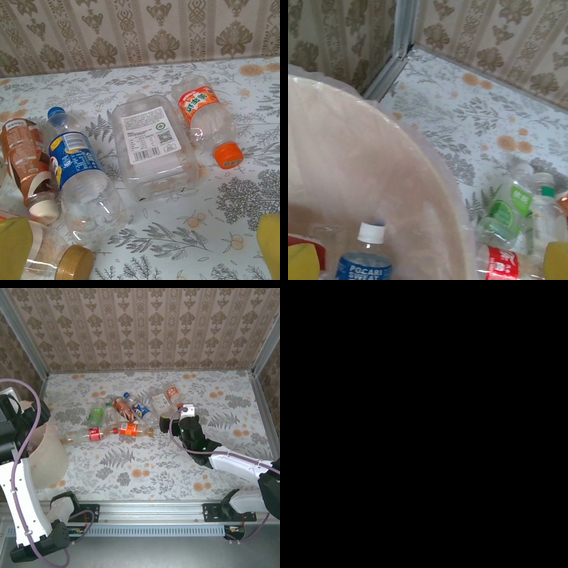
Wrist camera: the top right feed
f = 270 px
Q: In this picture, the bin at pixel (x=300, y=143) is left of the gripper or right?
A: left
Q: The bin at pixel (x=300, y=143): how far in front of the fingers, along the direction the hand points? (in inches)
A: 6.1
